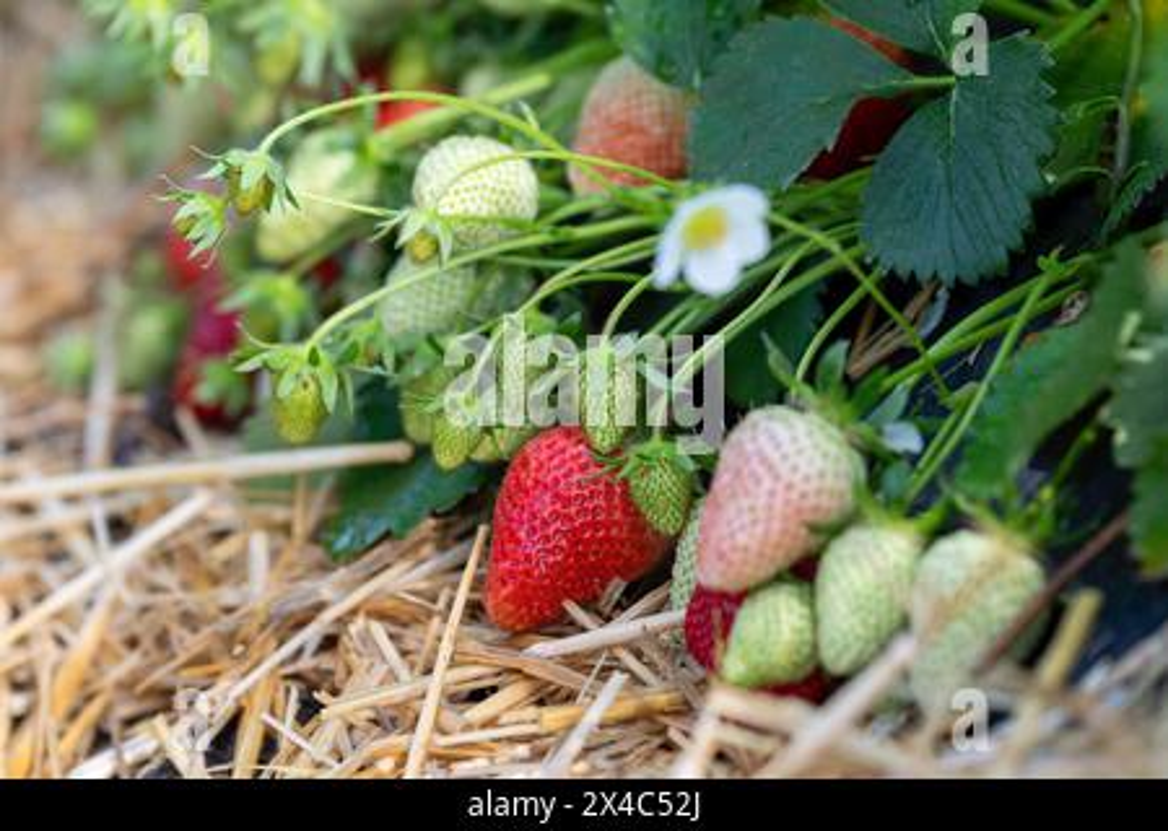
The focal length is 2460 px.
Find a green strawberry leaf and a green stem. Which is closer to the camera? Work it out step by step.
Green strawberry leaf: at (1049, 385), depth ≈ 43.6 cm
Green stem: at (468, 260), depth ≈ 51.5 cm
Depths: 43.6 < 51.5
Closer to the camera: green strawberry leaf
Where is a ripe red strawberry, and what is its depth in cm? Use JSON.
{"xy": [561, 533], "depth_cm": 50.0}
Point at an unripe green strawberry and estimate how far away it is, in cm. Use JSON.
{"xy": [774, 497], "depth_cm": 44.4}
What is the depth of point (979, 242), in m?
0.494
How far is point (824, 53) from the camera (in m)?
0.508
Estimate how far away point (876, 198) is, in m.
0.502
